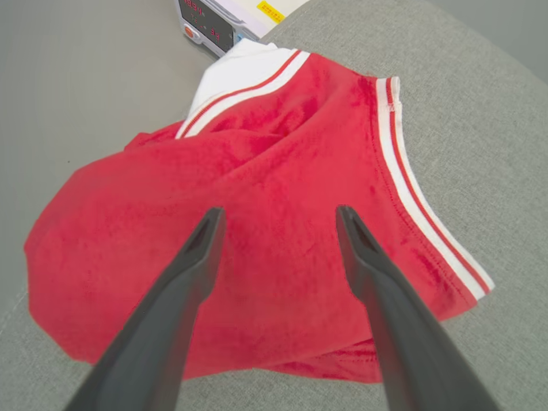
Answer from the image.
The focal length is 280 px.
the depth at the red cloth @ x=276, y=171, in centimeters? Roughly is fine.
Answer: 16 cm
Depth reading at the surface at x=408, y=92, in centimeters? Roughly is fine.
Answer: 23 cm
i need the depth for the surface at x=341, y=148
(in centimeters) Roughly is fine.
Answer: 18 cm
please estimate depth for the surface at x=269, y=358
(in centimeters) Roughly is fine.
Answer: 15 cm
Give the range difference of the surface at x=448, y=47 relative to the surface at x=316, y=341. (in centimeters) Roughly is fine.
Answer: 10 cm
